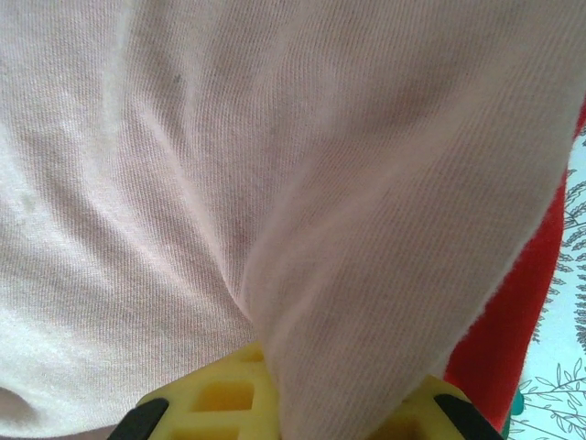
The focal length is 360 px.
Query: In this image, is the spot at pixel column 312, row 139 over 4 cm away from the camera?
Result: Yes
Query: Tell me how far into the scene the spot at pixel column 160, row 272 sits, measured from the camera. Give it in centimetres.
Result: It's about 14.1 cm away.
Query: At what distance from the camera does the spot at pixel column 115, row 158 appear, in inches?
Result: Maybe 5.3 in.
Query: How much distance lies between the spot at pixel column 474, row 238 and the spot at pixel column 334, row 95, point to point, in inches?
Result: It comes to 2.1 in.
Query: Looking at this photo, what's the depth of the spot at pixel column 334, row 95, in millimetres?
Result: Maybe 98 mm.
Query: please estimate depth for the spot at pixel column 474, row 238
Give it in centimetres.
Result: Roughly 6.6 cm from the viewpoint.
